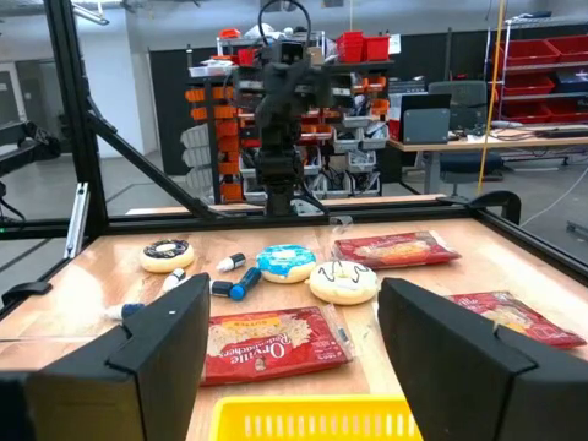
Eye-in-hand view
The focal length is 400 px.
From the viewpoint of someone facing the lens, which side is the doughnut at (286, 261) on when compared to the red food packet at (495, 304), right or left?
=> Right
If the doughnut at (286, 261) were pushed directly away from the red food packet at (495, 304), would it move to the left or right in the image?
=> Left
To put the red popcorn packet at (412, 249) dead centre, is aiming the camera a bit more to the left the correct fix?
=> No
